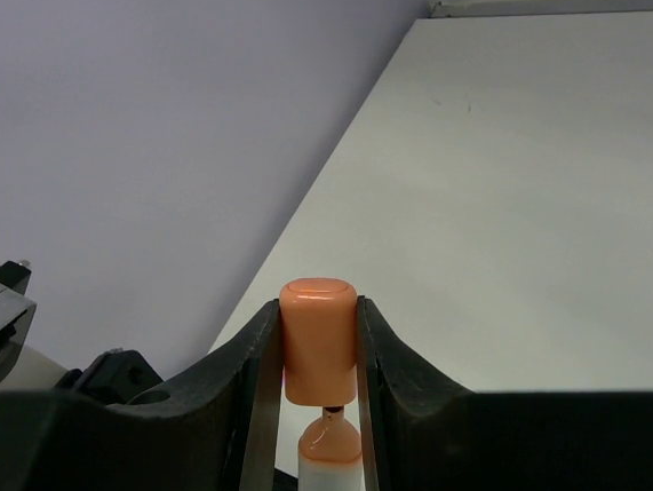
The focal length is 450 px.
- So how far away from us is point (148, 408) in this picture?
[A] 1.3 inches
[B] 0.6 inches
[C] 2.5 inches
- C
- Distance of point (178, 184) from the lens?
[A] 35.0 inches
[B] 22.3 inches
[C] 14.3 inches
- B
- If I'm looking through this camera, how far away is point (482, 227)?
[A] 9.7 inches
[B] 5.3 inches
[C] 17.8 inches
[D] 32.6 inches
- C
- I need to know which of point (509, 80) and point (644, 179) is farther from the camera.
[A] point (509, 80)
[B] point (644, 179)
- A
